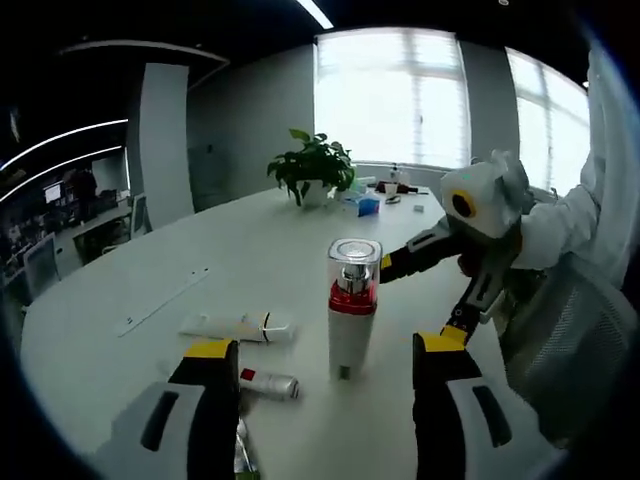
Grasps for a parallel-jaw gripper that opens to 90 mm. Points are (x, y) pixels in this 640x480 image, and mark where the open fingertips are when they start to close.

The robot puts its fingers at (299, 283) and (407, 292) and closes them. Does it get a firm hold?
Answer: Yes

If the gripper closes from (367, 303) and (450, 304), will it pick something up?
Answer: No

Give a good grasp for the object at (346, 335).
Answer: [[314, 283], [393, 283]]

